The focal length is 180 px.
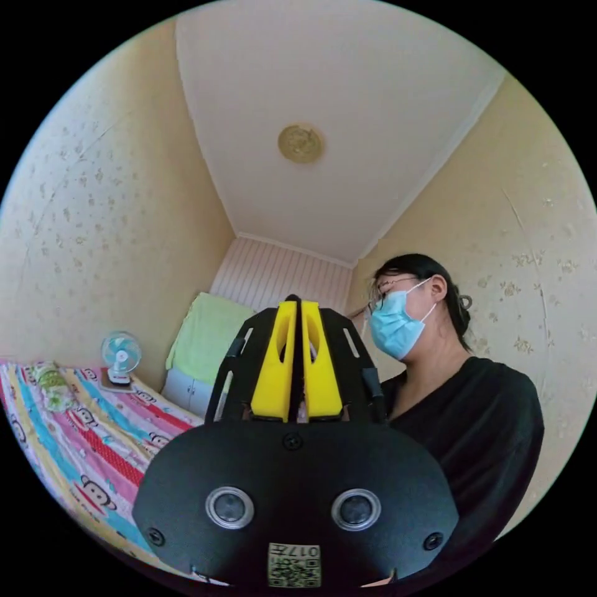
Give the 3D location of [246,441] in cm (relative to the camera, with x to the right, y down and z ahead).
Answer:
(-1.8, 4.5, 4.5)

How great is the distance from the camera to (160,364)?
1654 millimetres

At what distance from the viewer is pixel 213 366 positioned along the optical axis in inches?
72.92

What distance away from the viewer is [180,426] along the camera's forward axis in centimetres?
84.3

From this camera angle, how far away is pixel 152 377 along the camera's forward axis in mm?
1483

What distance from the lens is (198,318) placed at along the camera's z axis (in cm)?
196.2

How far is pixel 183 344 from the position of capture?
6.078 ft

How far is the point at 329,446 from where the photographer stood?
0.045 meters

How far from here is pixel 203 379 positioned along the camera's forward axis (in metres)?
1.766

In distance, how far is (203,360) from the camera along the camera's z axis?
72.66 inches

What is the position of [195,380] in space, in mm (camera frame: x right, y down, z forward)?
(-1246, 888, 1708)
